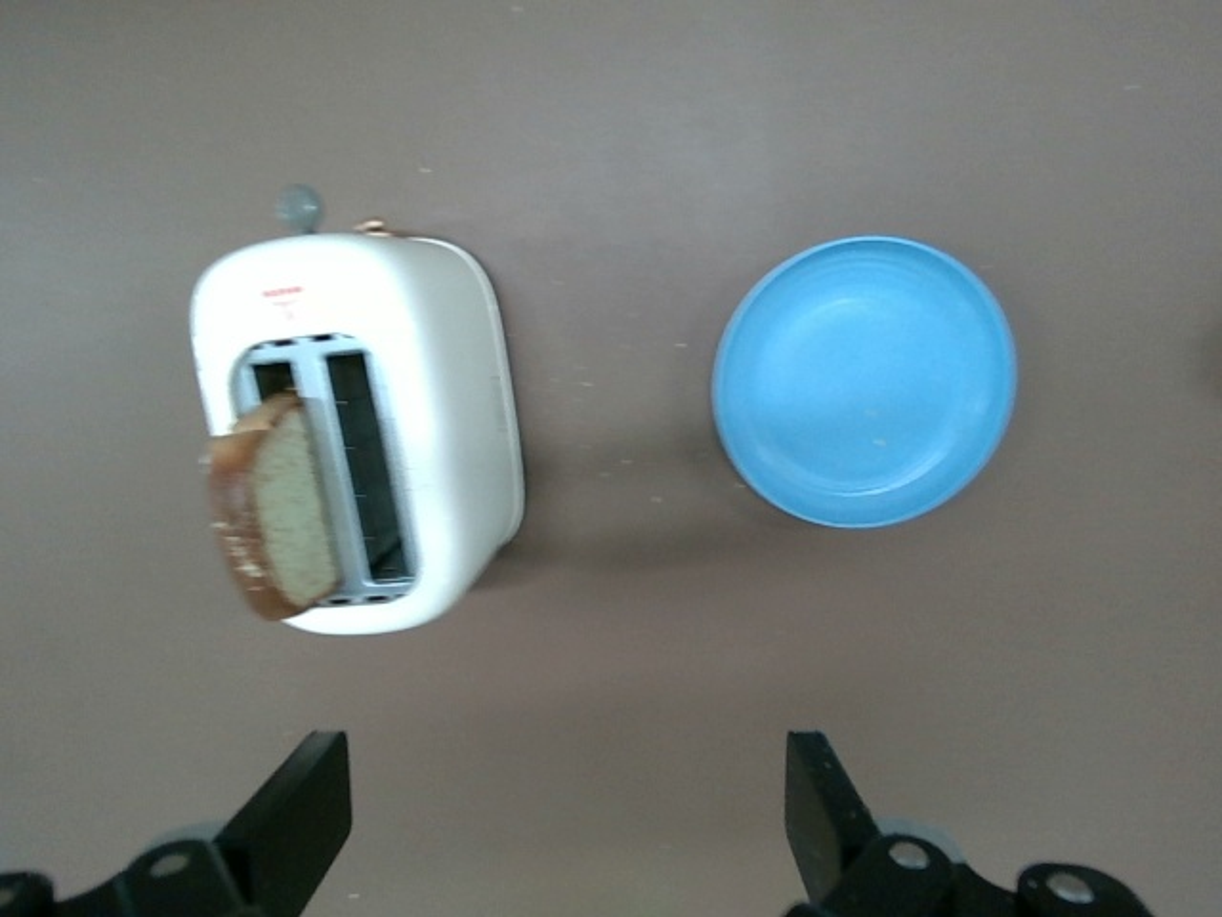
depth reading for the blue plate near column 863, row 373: 0.515 metres
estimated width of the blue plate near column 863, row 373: 0.201 metres
